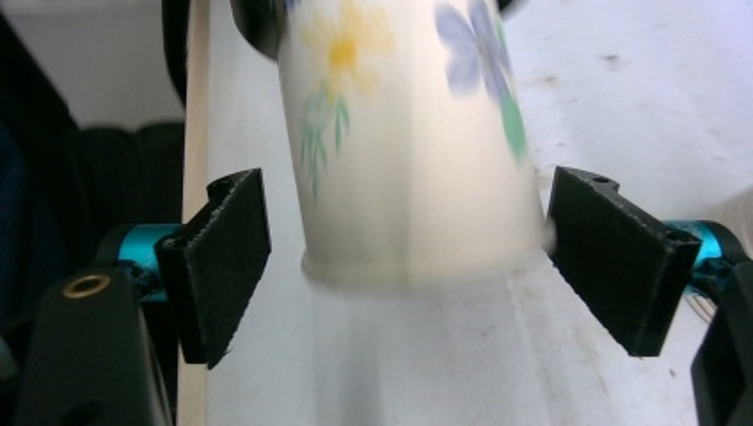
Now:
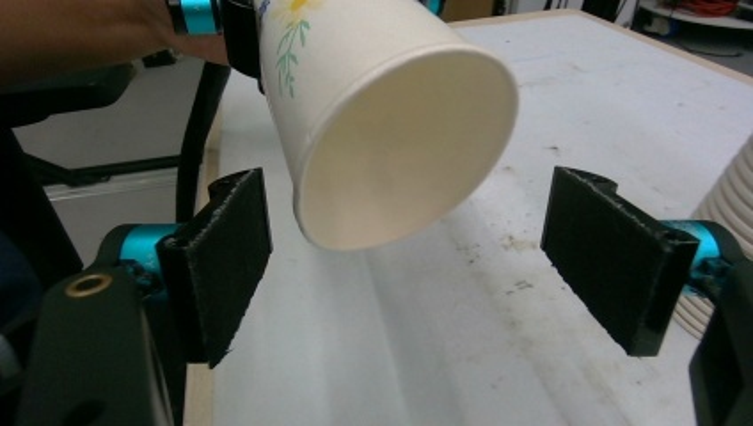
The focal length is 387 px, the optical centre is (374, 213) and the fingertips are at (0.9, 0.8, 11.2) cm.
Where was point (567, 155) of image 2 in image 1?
[624, 70]
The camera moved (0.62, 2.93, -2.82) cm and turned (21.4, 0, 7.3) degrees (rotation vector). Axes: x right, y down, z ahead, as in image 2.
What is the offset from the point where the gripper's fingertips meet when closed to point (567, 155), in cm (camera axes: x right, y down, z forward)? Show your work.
Match in image 1: (624, 70)
Lens distortion: small
Corrected for the turn = (624, 70) rotated by (-21.4, 0, -7.3) degrees = (595, 192)
Disparity in y = 192 - 155 = 37 px
Pixels from centre = 192 - 213 = -21 px
Depth = (focal length × move down - pixels from centre × move ahead) / disparity = (387 × 2.93 - (-21) × (-2.82)) / 37 = (1133.91 - 59.22) / 37 = 1074.69 / 37 = 29.0 cm
Right of the camera = (x - centre x) × depth / focal length = (567 - 374) × 29.0 / 387 = 14.5 cm
Down from the camera = (y - centre y) × depth / focal length = (155 - 213) × 29.0 / 387 = -4.3 cm
Offset = (right, down, depth) - fingertips = (14.5, -4.3, 29.0) - (0.9, 0.8, 11.2) = (13.6, -5.1, 17.8) cm
Between the fingers? no
